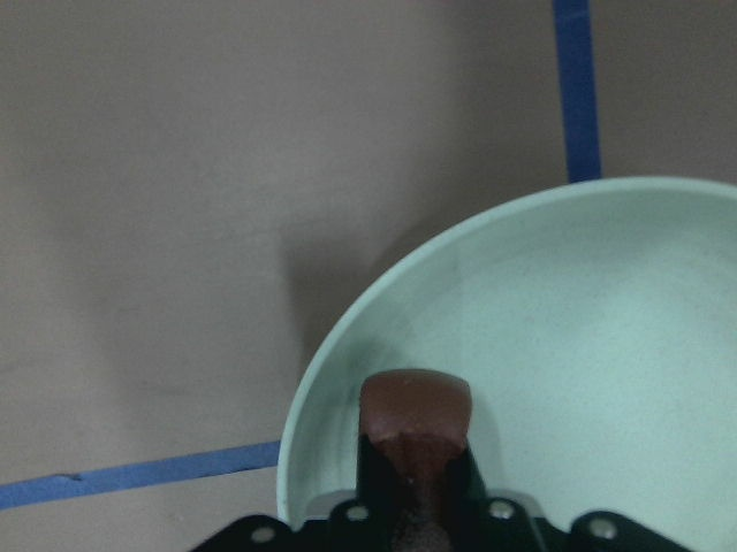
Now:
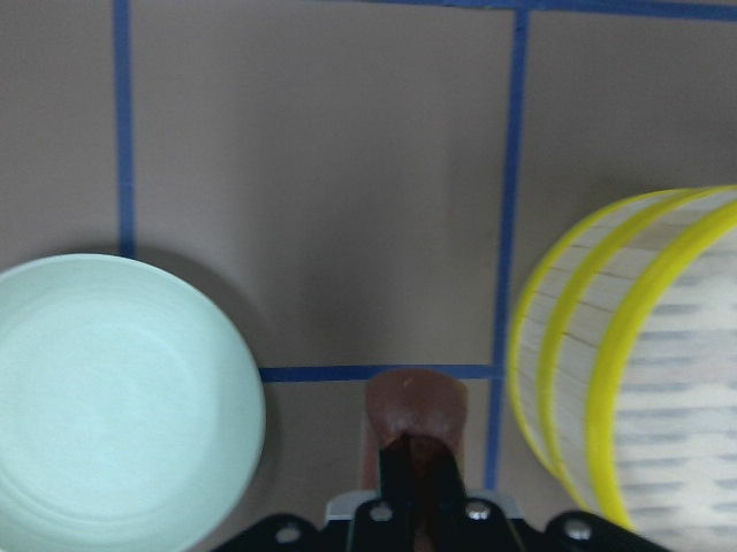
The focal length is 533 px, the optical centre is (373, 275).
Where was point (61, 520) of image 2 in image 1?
out of view
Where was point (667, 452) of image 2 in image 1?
out of view
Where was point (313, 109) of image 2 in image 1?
out of view
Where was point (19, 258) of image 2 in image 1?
[412, 229]
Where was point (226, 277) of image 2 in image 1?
out of view
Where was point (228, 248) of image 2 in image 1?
out of view
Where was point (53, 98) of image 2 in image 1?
out of view
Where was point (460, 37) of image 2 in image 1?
out of view
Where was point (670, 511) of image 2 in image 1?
out of view
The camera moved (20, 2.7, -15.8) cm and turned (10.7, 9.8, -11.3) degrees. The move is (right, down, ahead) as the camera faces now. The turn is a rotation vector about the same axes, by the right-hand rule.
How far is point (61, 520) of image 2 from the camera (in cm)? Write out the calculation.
Same point in image 1: out of view, so can't triangulate
Depth by eye: about 33.9 cm
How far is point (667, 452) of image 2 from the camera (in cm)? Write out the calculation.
Same point in image 1: out of view, so can't triangulate
Depth by eye: about 29.0 cm
